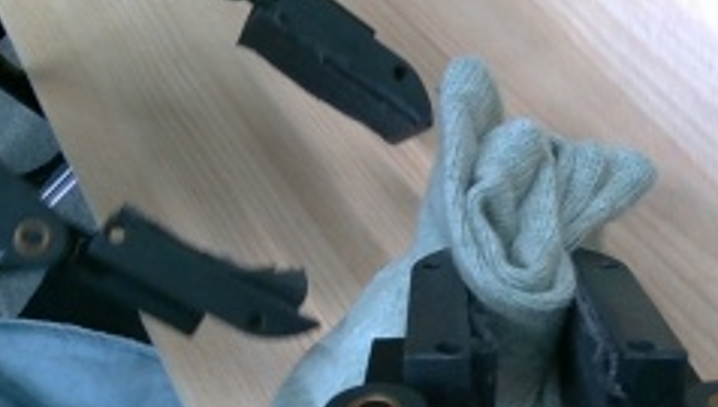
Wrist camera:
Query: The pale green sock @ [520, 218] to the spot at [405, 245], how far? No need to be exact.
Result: around 67 mm
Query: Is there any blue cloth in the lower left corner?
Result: Yes, there is.
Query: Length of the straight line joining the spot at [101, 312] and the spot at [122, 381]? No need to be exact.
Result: around 41 mm
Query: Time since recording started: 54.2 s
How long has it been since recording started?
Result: 54.2 s
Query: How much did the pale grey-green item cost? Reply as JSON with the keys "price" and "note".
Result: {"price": null, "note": "The photo can't show what it cost."}
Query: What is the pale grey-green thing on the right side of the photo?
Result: It is a bunched-up piece of soft knitted fabric, possibly a sock or a glove.
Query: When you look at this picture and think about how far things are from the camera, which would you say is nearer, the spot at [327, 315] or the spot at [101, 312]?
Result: the spot at [327, 315]
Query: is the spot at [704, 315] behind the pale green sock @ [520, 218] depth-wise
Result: yep
